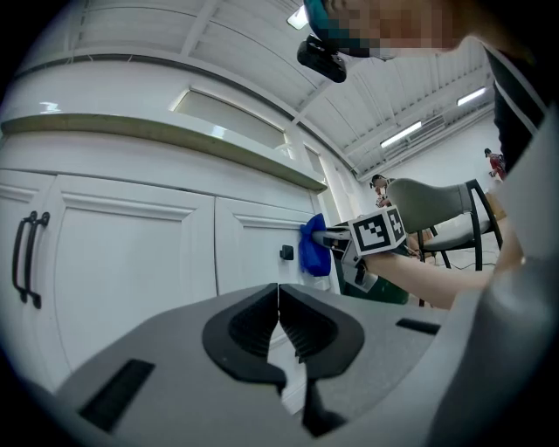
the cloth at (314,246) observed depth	31 cm
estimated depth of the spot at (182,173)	19 cm
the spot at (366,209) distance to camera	328 cm
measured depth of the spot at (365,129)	232 cm
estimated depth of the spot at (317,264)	29 cm
